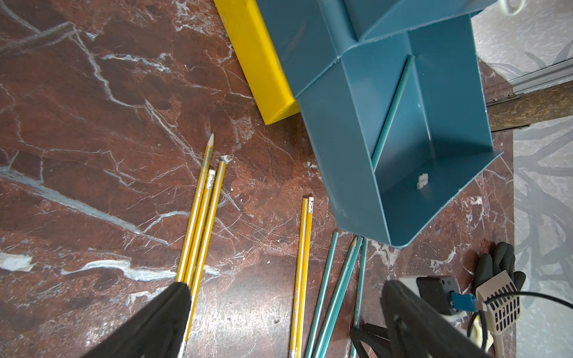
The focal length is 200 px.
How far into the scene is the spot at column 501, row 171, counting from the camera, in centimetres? 51.0
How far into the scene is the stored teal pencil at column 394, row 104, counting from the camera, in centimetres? 22.7
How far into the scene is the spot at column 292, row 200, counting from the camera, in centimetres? 25.8
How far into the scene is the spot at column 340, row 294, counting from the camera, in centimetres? 27.4
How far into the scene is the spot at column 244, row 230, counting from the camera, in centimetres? 22.9
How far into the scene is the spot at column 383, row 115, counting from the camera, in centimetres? 22.4
